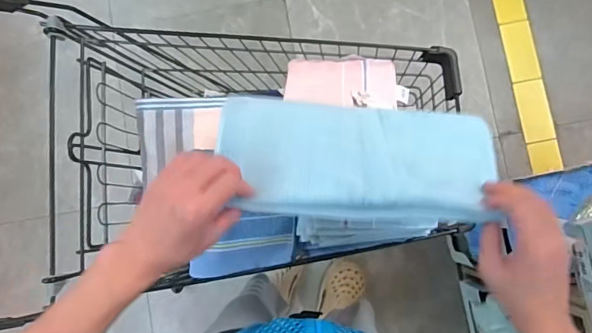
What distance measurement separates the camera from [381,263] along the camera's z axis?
147.7 centimetres

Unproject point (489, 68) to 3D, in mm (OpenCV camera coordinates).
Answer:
(649, -330, 1503)

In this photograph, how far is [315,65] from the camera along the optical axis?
31.33 inches

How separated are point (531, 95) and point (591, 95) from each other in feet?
0.625

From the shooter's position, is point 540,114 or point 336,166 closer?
point 336,166

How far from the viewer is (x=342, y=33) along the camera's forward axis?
1.545 metres

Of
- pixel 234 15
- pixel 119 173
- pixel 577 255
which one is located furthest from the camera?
pixel 234 15

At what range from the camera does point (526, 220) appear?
0.434m

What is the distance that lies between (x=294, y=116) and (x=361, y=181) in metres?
0.127

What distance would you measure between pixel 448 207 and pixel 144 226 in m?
0.311

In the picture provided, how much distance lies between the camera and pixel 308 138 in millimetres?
534

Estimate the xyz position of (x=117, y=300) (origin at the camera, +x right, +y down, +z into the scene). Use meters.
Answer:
(-0.165, 0.124, 0.414)

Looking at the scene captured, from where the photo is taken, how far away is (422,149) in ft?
1.723

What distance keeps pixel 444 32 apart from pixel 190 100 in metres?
1.092

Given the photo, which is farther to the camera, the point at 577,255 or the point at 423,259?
the point at 423,259

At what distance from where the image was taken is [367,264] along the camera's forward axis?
1489mm

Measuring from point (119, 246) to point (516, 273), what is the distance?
0.390 meters

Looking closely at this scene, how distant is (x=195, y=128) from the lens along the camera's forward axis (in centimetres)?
75.4

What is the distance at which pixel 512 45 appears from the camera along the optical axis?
1.508 meters

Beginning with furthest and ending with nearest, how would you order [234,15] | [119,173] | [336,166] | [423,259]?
[234,15] > [423,259] > [119,173] > [336,166]

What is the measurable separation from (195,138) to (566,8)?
4.640 feet

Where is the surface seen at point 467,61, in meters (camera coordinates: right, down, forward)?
(0.582, -0.355, 1.518)

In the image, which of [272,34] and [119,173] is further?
[272,34]
